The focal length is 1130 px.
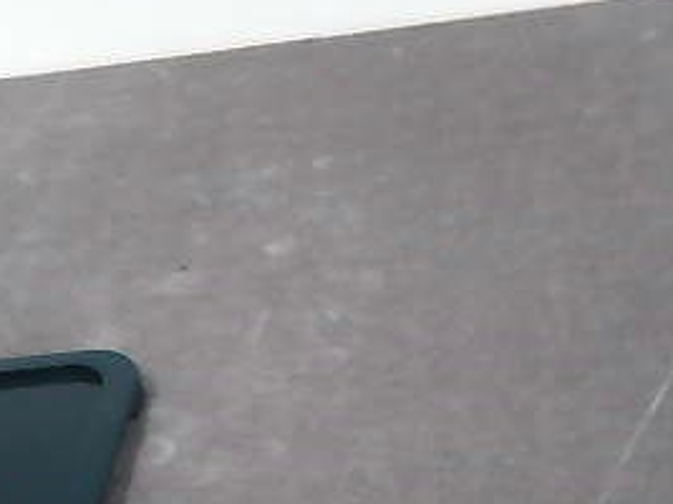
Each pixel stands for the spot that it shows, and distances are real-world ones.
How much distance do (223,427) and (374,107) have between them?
0.276 metres

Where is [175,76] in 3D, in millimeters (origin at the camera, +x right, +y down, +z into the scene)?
(-96, -103, 684)

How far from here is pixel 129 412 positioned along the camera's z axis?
0.365 meters

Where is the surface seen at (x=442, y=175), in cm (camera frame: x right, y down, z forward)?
(4.6, -3.3, 51.3)

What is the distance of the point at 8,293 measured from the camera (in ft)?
1.511

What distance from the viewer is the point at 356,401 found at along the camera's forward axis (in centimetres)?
36.4

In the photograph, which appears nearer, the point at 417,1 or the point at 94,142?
the point at 94,142

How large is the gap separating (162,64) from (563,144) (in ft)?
0.930

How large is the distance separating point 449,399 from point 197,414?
0.082 m

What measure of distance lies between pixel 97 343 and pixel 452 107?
246mm

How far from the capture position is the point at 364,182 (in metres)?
0.515

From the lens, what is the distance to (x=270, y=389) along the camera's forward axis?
1.236 feet

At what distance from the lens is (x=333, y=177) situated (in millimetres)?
526

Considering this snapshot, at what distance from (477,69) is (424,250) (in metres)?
0.205

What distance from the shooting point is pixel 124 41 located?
2.343ft

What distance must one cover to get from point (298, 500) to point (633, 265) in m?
0.167

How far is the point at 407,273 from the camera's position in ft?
1.431

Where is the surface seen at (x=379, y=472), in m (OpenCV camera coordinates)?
(0.013, 0.065, 0.330)

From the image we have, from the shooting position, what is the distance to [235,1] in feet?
2.306
